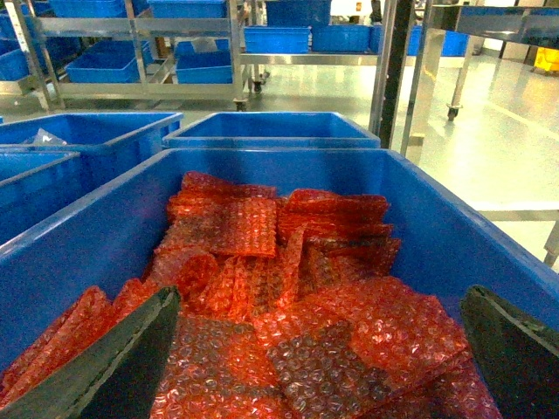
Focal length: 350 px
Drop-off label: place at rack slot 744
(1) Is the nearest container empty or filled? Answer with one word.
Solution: Filled
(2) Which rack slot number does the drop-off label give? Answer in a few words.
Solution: Rack slot 744
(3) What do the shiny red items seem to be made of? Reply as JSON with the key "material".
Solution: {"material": "plastic"}
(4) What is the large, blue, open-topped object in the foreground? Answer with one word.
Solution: Bin
(5) Let me know the depth of the red bubble-wrap bags at x=261, y=287.
Solution: 33.9 cm
(6) Is the gap between the camera and point x=378, y=233 smaller than 110 cm?
Solution: Yes
